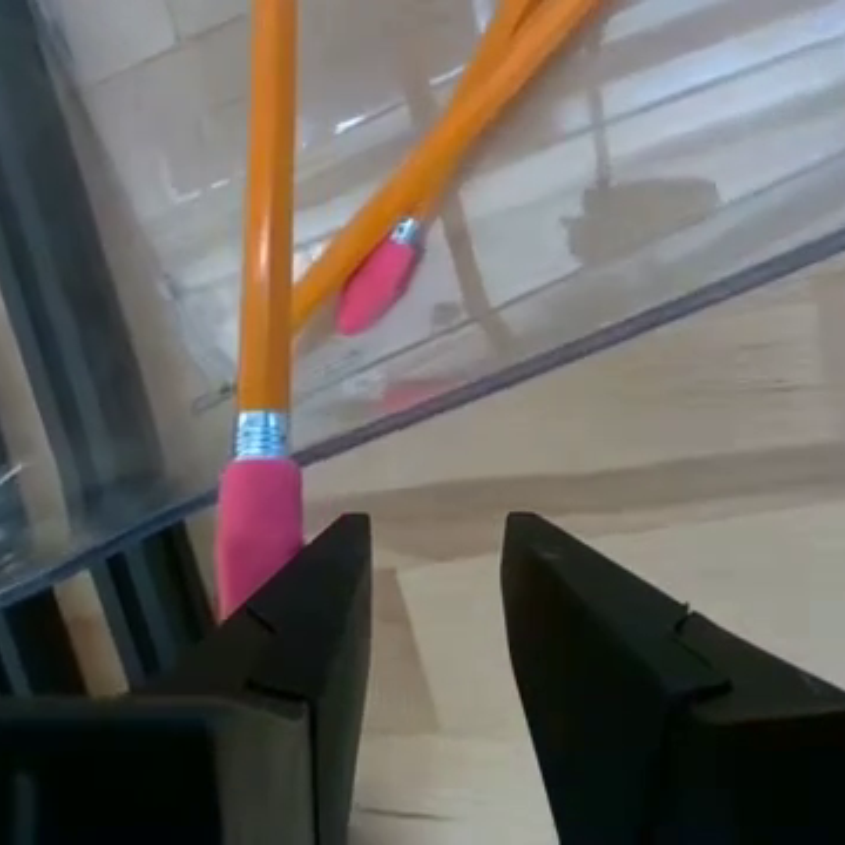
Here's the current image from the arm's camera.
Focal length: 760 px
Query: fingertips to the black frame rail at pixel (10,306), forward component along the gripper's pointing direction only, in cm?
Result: 10.0
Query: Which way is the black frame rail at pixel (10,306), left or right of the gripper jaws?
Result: left
